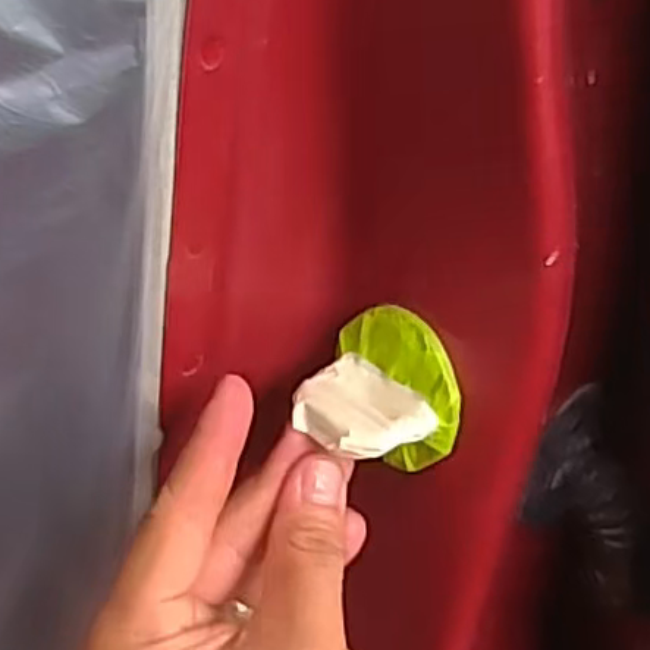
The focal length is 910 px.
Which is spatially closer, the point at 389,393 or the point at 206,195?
the point at 206,195

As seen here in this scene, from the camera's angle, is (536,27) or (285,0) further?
(285,0)

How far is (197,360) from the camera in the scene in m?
0.31

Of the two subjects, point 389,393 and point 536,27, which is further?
point 389,393

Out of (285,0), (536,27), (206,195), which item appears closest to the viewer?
(536,27)

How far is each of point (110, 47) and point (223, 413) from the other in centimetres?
11.6

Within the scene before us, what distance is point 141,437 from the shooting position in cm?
31.4

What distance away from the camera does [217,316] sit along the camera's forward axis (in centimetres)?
30.1

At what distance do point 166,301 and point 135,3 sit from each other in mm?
95

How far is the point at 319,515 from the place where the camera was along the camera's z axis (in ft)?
0.94

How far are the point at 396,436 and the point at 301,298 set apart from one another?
0.06 m

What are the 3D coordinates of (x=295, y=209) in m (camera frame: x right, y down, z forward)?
(-0.010, -0.037, 0.289)

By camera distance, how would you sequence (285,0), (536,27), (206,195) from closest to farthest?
(536,27) < (285,0) < (206,195)

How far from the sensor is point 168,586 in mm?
267

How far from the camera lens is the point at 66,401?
0.35 metres

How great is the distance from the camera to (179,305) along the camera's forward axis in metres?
0.29

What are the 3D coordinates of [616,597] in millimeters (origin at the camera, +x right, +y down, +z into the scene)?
(108, 101, 369)

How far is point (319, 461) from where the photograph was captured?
0.29m

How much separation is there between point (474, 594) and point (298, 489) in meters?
0.09

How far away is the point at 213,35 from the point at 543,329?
123 mm

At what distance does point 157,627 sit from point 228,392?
0.232 ft

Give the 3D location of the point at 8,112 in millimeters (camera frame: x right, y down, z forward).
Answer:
(-83, -55, 225)

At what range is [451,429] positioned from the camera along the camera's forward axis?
29.4 centimetres
